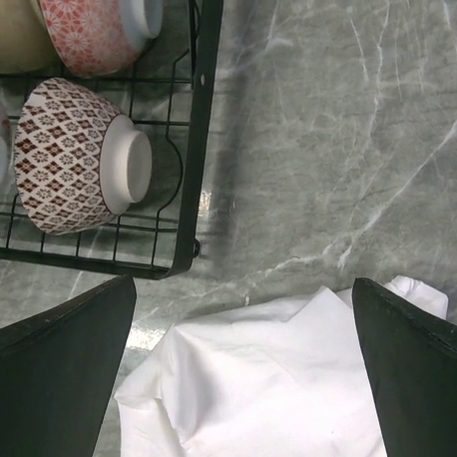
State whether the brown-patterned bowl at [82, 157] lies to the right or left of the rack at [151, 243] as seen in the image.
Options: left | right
left
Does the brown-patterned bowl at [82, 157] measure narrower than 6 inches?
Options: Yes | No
Yes
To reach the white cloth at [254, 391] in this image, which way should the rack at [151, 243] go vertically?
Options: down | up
down
